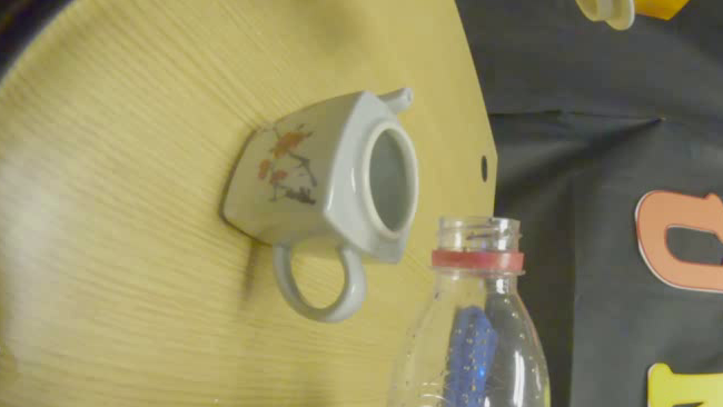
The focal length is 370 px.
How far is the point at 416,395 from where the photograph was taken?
0.093 m

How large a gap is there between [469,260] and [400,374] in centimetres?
4.6

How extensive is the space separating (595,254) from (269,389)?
0.713 meters

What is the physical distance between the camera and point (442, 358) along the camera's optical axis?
3.69 inches

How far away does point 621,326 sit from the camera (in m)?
0.529

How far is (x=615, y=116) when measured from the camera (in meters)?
0.728

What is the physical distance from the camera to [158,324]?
101 millimetres

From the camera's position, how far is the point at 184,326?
0.362 feet

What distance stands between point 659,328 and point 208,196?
0.752 m

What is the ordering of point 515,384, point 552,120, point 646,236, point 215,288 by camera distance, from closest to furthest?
point 515,384 → point 215,288 → point 646,236 → point 552,120

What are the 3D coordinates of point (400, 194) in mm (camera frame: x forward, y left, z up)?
(147, -16, 4)

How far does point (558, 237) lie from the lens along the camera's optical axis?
0.688 metres

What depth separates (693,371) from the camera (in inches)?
15.53

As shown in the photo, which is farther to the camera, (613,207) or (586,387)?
(613,207)

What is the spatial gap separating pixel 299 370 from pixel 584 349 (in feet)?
2.042

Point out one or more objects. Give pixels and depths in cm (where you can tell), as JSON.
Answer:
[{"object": "light wooden counter", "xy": [124, 319]}, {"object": "white floral teapot", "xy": [329, 180], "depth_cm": 10.3}, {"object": "red neck ring", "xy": [477, 261]}]

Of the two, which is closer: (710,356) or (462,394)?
(462,394)

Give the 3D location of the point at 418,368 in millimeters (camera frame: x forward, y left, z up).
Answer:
(97, -16, -55)
